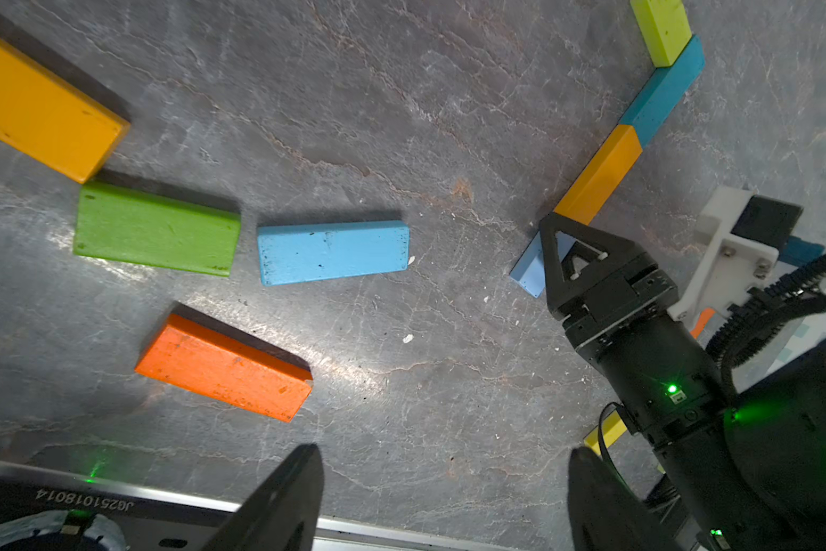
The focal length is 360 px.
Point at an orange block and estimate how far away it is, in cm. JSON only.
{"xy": [198, 359], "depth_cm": 19.5}
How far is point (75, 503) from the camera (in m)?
0.20
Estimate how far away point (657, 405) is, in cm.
19.9
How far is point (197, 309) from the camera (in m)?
0.20
